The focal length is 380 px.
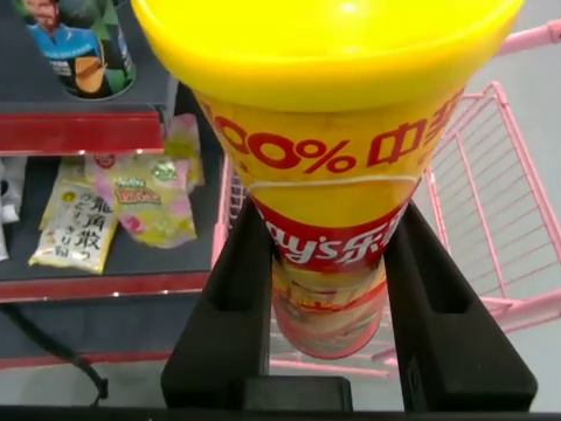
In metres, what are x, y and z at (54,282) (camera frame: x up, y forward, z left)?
(-0.131, 0.703, 0.411)

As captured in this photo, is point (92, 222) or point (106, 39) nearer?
point (106, 39)

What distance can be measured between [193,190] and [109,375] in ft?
2.150

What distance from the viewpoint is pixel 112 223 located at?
0.740m

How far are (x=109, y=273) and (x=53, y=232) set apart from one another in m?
0.130

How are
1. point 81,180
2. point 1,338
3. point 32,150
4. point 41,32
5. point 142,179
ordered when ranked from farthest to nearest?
point 1,338 → point 81,180 → point 142,179 → point 32,150 → point 41,32

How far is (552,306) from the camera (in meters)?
0.422

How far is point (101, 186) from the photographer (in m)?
0.637

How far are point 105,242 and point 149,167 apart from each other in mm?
207

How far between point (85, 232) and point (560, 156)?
1.856 m

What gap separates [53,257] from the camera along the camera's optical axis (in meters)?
0.700

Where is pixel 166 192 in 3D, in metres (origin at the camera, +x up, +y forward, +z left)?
(0.029, 0.622, 0.185)

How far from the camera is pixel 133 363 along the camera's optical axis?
1091 mm

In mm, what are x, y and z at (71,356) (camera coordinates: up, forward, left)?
(-383, 1014, 548)

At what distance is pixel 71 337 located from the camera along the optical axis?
1.037 m

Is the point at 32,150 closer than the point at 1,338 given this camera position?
Yes

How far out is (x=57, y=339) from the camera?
3.385 feet

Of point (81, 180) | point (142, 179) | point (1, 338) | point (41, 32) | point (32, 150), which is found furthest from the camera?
point (1, 338)

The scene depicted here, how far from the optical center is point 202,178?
763 mm

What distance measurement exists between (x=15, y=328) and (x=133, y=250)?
0.581 m

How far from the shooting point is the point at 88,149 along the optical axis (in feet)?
1.213

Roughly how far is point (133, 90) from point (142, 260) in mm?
435

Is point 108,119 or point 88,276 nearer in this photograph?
point 108,119
